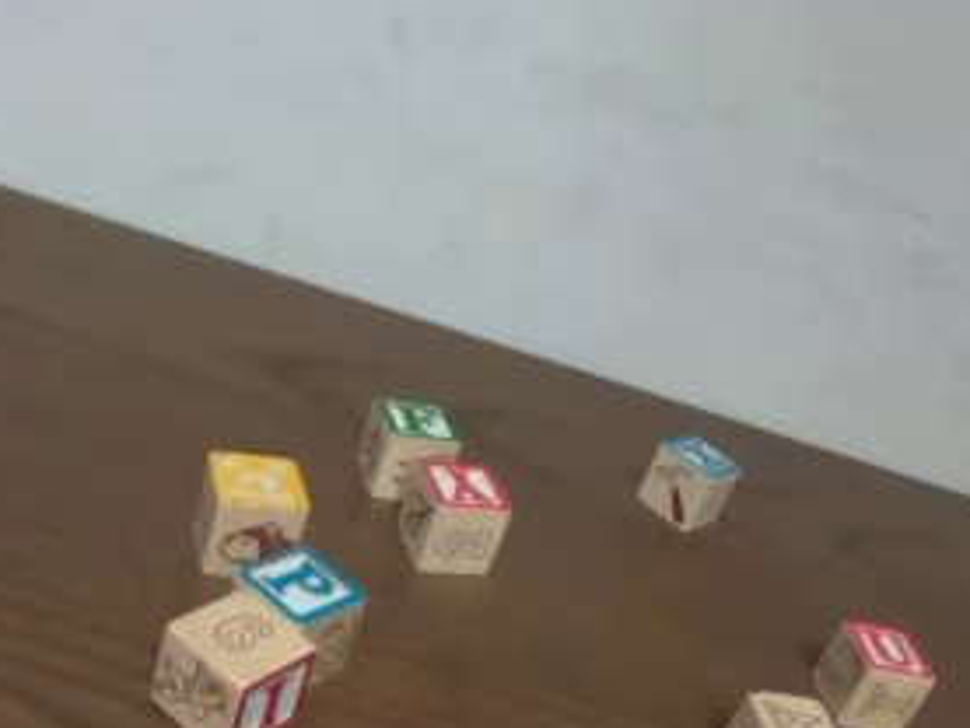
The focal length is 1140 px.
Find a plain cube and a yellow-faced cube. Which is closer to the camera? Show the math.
Plain cube: pixel (232, 673), depth ~ 30.0 cm
Yellow-faced cube: pixel (253, 505), depth ~ 36.6 cm
Compare the depths: 30.0 < 36.6
Closer: plain cube
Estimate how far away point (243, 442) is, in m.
0.45
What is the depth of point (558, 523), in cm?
48.2
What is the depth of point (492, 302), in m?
0.61
